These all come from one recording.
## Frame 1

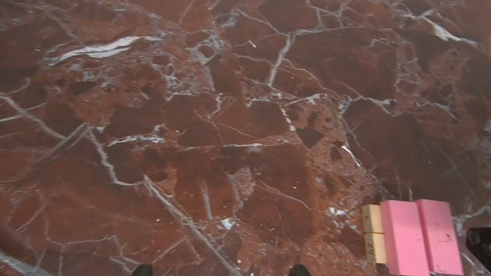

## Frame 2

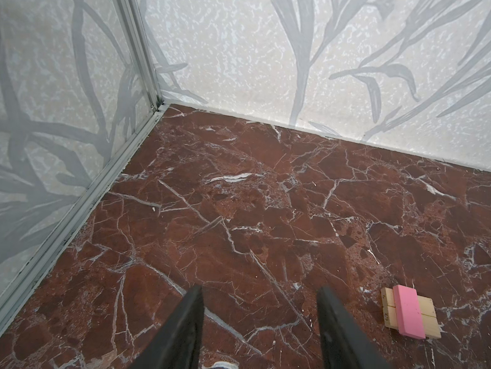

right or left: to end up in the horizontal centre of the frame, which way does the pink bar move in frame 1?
Left.
